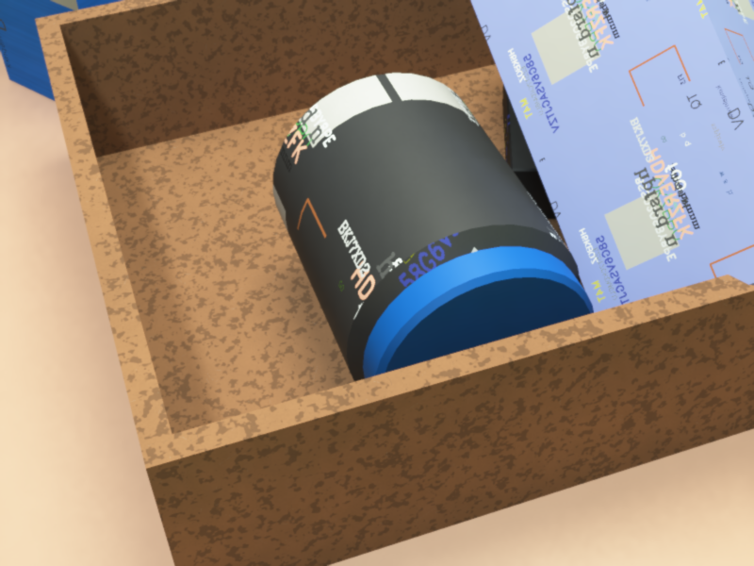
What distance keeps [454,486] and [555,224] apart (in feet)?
0.524

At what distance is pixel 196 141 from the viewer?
1.814ft

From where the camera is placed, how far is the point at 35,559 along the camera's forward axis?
1.277ft

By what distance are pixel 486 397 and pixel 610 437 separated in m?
0.061

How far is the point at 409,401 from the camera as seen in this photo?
340mm

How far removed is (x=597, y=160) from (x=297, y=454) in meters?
0.145

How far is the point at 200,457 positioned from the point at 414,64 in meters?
0.301

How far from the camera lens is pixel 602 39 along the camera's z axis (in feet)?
1.276

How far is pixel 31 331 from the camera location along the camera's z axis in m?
0.468

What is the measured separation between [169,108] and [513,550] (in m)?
0.274

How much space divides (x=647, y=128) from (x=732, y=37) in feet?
0.133

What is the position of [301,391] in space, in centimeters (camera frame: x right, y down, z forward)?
(-2.9, 4.1, 43.4)

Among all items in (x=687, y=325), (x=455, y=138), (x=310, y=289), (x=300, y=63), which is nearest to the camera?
(x=687, y=325)

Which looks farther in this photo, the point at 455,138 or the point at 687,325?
the point at 455,138

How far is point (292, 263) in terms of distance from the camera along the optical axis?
1.597 feet

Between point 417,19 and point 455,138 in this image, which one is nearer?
point 455,138

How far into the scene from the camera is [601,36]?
0.389m

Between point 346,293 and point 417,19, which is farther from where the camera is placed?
point 417,19

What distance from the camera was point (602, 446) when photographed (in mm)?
391

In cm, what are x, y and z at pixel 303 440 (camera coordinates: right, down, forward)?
(-2.2, 4.6, 33.6)

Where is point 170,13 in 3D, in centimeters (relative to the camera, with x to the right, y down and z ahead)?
(-9.2, -11.9, 51.1)

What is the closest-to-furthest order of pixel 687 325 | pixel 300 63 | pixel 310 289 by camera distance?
pixel 687 325
pixel 310 289
pixel 300 63

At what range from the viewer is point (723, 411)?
40.2cm
